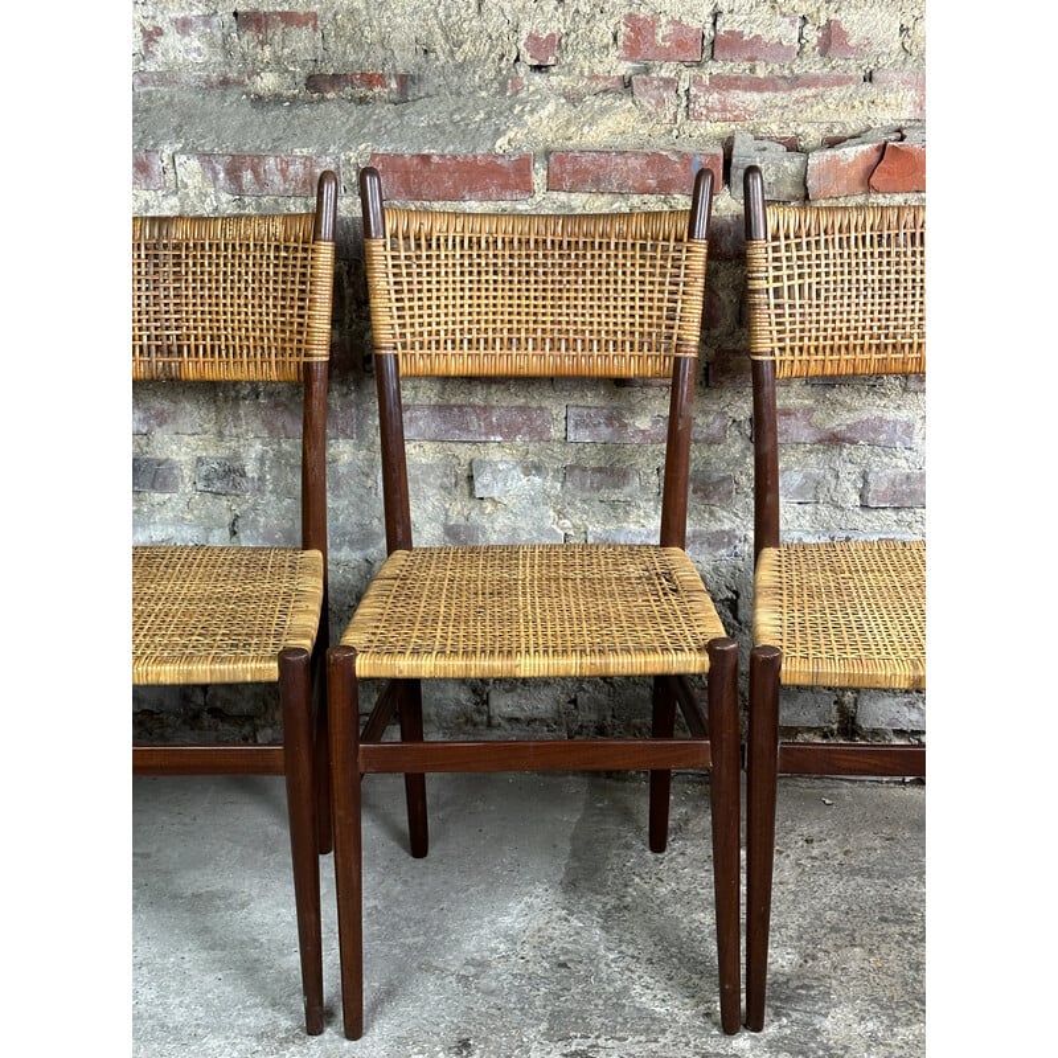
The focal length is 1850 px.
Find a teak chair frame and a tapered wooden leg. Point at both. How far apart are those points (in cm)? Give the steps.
Teak chair frame: pixel (407, 677), depth: about 205.5 cm
Tapered wooden leg: pixel (348, 829), depth: about 202.0 cm
Gap across the image: about 17.5 cm
Depth gap = 205.5 - 202.0 = 3.5 cm
Straight-line distance = sqrt(gap across the image^2 + depth gap^2) = sqrt(17.5^2 + 3.5^2) = 17.8 cm
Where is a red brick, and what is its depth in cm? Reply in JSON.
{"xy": [631, 171], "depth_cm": 239.5}
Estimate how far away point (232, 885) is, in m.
2.326
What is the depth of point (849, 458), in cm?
249.2
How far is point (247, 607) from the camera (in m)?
2.097
